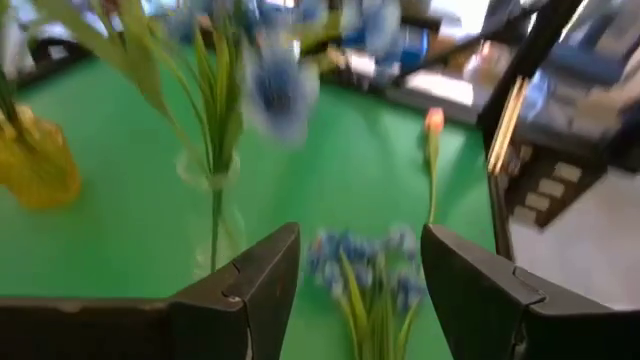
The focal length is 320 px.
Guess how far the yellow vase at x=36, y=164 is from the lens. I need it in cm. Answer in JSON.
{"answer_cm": 33.7}
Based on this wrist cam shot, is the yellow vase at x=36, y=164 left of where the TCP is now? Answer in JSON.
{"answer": true}
